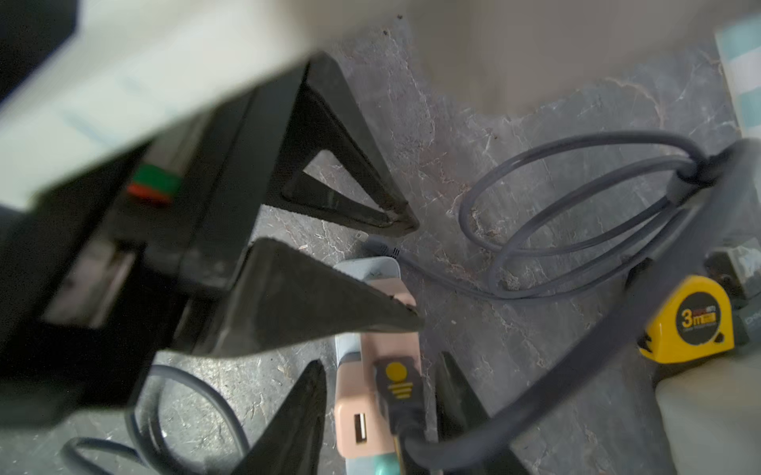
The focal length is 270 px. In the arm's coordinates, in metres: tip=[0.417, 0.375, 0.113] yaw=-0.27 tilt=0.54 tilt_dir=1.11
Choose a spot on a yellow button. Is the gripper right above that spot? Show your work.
Yellow button: at (394, 370)
Going straight down, the gripper lands at: (376, 381)
Offset right in the picture ≈ 0.008 m
Offset up in the picture ≈ 0.001 m
Picture right, in the arm's axes = (cos(yaw), sin(yaw)) = (cos(-0.27), sin(-0.27)) = (0.964, -0.267)
Picture up, in the arm's axes = (-sin(yaw), cos(yaw)) = (0.267, 0.964)
Move = offset right * picture right + offset up * picture up = 0.008 * (0.964, -0.267) + 0.001 * (0.267, 0.964) = (0.008, -0.001) m
Target = tip + move = (0.417, 0.375) + (0.008, -0.001) = (0.425, 0.374) m
Distance to move = sqrt(0.008^2 + (-0.001)^2) = 0.008 m
Lined up (within 0.02 m)? 0.008 < 0.02, so yes
